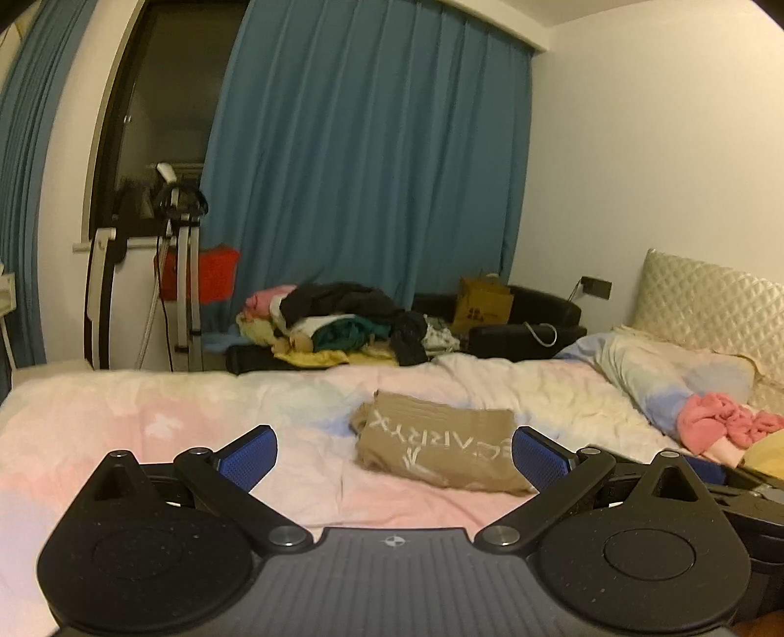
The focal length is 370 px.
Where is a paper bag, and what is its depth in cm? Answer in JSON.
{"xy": [483, 304], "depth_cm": 190.5}
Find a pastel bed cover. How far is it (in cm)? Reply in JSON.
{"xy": [147, 417], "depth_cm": 49.5}
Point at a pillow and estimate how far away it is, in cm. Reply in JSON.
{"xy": [672, 378], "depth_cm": 89.0}
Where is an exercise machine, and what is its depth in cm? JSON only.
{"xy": [183, 281], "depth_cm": 103.9}
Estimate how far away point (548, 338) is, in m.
1.548
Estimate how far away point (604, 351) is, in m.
1.085
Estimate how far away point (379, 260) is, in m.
1.885
